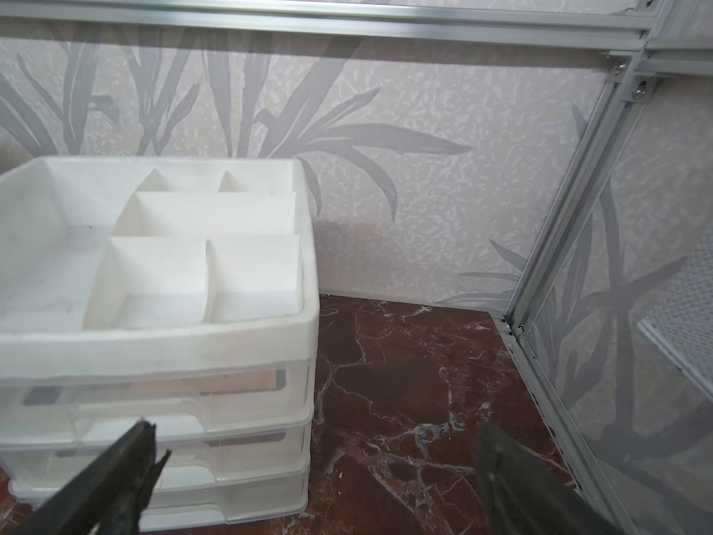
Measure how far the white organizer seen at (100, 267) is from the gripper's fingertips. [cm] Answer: The white organizer seen at (100, 267) is located 17.4 cm from the end effector's fingertips.
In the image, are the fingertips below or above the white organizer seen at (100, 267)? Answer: The fingertips appear below the white organizer seen at (100, 267) in the image.
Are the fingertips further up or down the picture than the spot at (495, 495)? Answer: In the picture, the fingertips appear further up.
